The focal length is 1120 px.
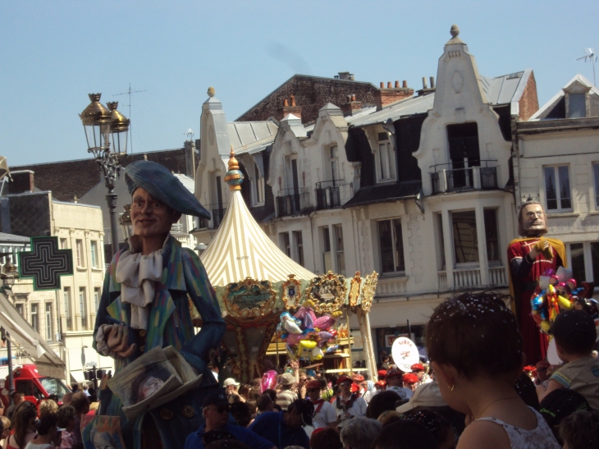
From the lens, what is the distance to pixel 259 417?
8.94 meters

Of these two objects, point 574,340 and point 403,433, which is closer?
point 403,433

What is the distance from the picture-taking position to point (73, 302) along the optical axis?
51.7 m

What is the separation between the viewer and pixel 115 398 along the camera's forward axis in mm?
7070

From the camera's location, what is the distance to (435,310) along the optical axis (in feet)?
12.5

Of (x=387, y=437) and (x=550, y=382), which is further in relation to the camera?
(x=550, y=382)

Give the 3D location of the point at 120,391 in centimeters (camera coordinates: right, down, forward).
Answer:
(-109, 101, 679)

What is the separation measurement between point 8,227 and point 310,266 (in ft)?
54.3

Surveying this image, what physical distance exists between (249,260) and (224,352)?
1682cm

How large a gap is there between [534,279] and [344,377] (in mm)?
3216

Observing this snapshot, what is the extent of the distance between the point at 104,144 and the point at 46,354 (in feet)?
21.8

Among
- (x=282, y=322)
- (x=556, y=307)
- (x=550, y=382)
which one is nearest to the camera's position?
(x=550, y=382)

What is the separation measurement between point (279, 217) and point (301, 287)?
57.4 ft

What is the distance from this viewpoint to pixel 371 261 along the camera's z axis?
3866cm

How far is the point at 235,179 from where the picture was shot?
2389cm

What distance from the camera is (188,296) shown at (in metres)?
7.39

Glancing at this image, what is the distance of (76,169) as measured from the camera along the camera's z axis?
6456 centimetres

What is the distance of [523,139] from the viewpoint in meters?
35.3

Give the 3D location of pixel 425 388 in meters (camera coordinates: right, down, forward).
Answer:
(0.68, 0.89, 6.07)

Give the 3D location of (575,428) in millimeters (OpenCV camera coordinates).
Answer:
(1082, 801, 4395)

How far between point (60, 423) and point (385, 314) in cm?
2875

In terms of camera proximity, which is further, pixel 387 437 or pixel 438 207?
pixel 438 207

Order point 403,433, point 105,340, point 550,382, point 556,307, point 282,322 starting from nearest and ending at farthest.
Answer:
point 403,433 < point 550,382 < point 105,340 < point 556,307 < point 282,322
